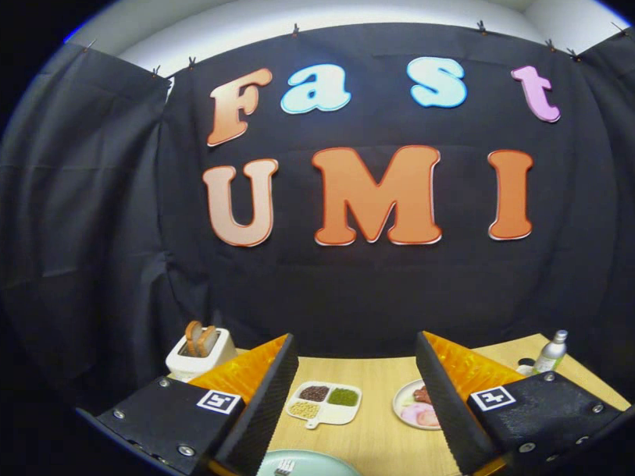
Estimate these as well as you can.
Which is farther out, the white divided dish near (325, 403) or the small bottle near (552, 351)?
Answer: Checking the white divided dish near (325, 403) against the small bottle near (552, 351), the farther from the camera turns out to be the white divided dish.
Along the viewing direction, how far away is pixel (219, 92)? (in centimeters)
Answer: From the lens, pixel (219, 92) is about 74.1 centimeters away.
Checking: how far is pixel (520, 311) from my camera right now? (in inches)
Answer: The camera sees pixel (520, 311) at a depth of 24.2 inches.
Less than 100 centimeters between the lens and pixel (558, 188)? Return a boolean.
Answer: True
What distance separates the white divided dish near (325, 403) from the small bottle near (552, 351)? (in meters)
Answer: The segment joining the white divided dish near (325, 403) and the small bottle near (552, 351) has a length of 0.536 meters.
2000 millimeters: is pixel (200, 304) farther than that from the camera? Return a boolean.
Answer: False
